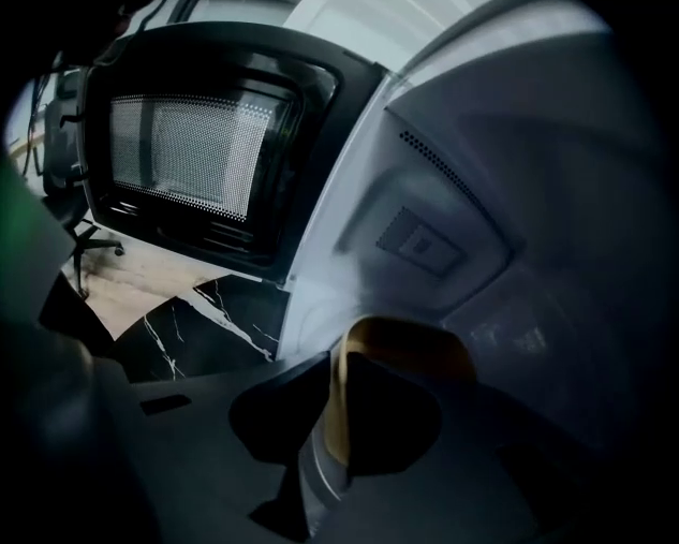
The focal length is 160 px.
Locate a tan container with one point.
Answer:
[408, 344]

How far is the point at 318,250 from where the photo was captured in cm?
16.5

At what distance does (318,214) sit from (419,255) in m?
0.126

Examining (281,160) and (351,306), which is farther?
(351,306)

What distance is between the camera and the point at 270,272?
0.639 ft

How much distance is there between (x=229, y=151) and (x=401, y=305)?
0.907 ft

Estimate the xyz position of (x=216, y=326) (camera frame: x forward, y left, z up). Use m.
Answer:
(0.152, 0.139, -0.062)

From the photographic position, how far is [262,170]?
0.401 feet

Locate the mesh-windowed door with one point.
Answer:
(198, 147)

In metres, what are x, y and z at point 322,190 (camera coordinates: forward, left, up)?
(0.128, 0.015, 0.069)

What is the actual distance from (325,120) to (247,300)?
203 mm

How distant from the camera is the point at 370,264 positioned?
0.180 meters

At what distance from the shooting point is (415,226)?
0.149m

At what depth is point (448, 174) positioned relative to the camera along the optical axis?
0.356ft

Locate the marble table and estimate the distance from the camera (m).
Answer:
(210,319), 0.154 m

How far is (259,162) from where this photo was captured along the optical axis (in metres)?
0.118

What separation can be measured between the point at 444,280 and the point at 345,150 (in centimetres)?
21.0

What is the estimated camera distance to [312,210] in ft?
0.463

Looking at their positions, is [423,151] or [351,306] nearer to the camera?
[423,151]

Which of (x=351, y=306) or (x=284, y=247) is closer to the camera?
(x=284, y=247)
